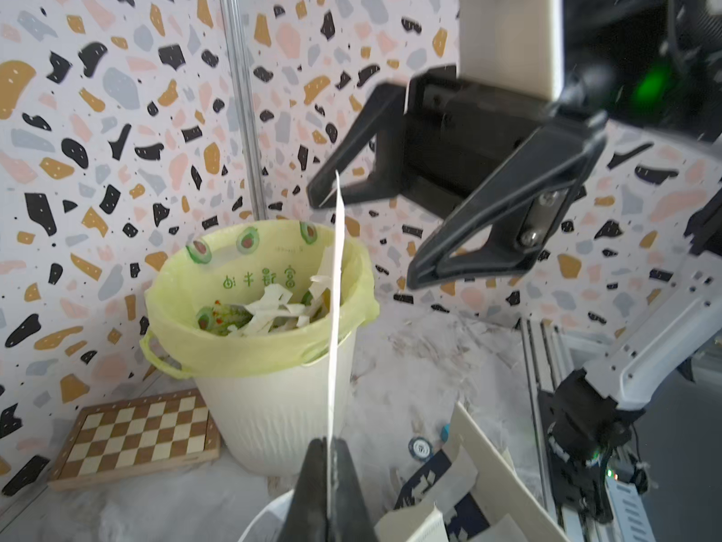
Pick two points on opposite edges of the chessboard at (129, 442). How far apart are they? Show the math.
Actual span ~ 13.0 cm
Edge pixels: (121, 401), (137, 475)
Span in pixels = sqrt((137 - 121)**2 + (475 - 401)**2) = 76 px
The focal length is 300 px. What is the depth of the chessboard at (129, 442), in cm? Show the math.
Distance = focal length * actual span / span in pixels = 300 * 13.0 / 76 = 51.3 cm
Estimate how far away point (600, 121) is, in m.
0.132
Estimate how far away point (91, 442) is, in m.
0.488
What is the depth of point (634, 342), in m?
0.387
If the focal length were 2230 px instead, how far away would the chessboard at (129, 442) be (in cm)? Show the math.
Distance = focal length * actual span / span in pixels = 2230 * 13.0 / 76 = 381.4 cm
